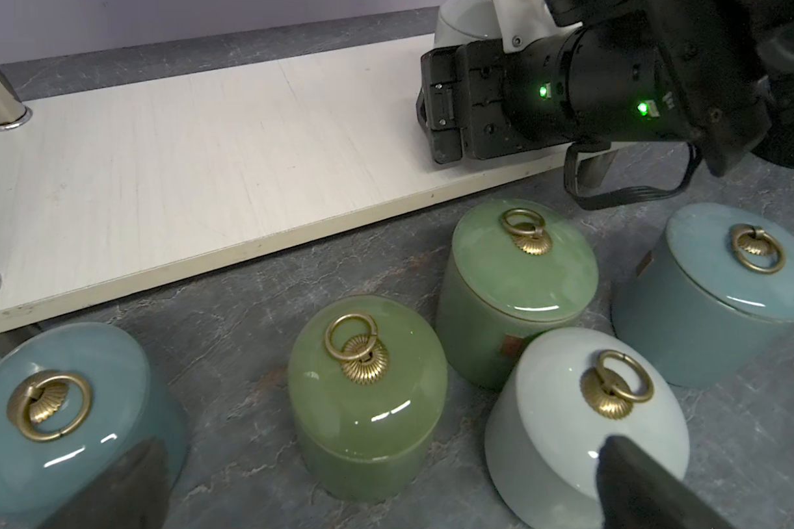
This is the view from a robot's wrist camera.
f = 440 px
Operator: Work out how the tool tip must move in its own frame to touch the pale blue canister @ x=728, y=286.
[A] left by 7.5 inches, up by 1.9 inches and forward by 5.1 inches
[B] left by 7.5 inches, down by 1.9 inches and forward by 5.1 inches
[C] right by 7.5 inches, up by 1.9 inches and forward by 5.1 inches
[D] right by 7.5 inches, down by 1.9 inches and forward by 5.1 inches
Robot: D
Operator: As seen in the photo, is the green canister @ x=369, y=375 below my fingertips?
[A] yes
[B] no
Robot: B
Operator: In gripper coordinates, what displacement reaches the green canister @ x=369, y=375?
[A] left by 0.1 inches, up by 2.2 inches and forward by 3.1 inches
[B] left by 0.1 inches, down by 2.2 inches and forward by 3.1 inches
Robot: B
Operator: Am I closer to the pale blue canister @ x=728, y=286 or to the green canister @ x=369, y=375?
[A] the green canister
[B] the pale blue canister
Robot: A
